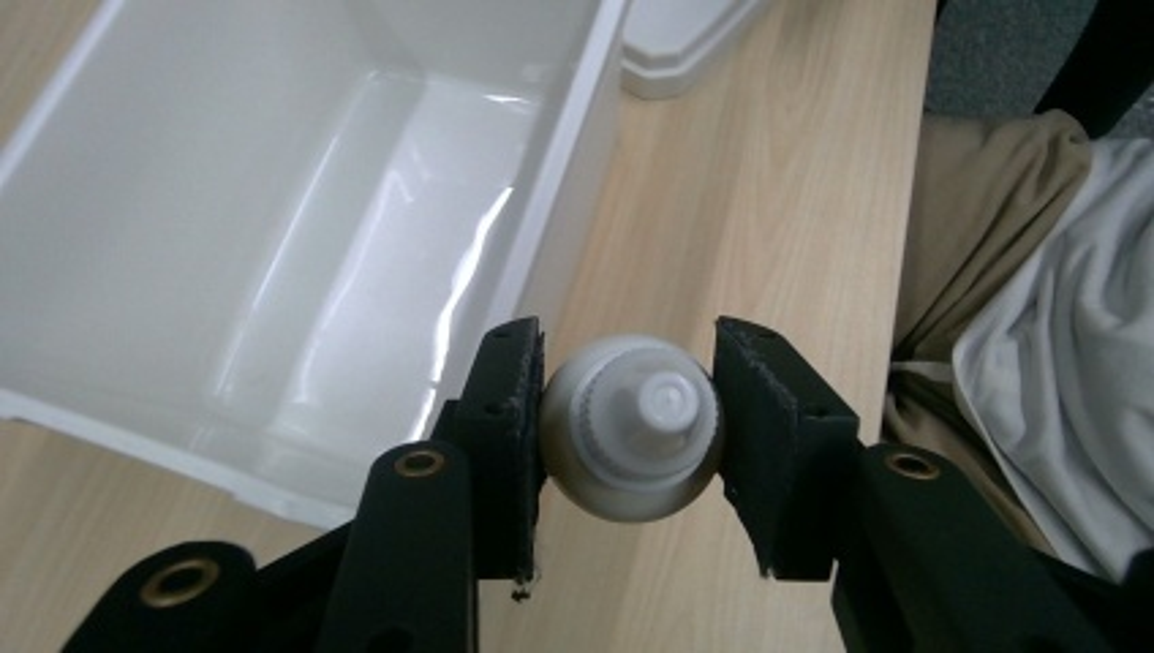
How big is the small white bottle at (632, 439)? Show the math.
Actual size ≈ 2.8 cm
Edges: (632, 336), (632, 521)
Size in the image = 521 - 336 = 185 px
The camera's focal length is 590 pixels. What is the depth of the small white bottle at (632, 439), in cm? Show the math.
Depth = focal length · actual size / size in the image = 590 · 2.8 / 185 = 8.9 cm
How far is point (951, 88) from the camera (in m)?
1.058
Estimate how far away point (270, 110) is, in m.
0.292
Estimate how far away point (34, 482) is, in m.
0.291
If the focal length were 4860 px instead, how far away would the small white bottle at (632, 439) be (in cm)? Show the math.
Depth = focal length · actual size / size in the image = 4860 · 2.8 / 185 = 73.6 cm
